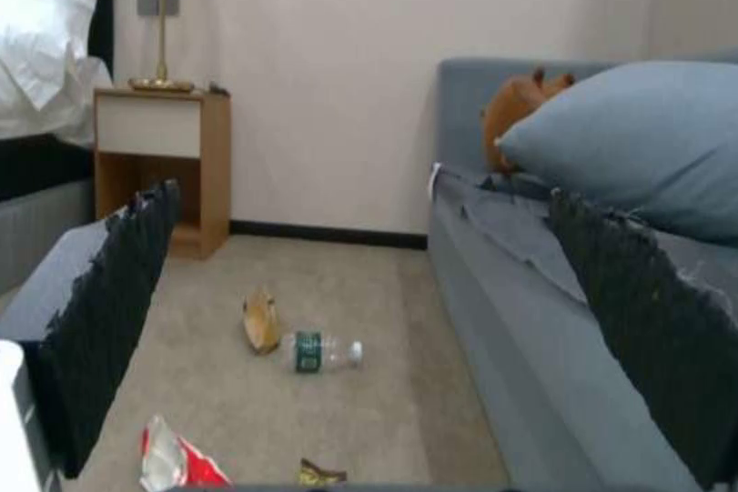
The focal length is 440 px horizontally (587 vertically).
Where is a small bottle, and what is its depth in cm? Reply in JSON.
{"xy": [310, 350], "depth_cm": 96.4}
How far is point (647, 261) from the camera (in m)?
0.09
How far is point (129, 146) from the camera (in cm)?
152.6
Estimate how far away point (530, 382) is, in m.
0.59
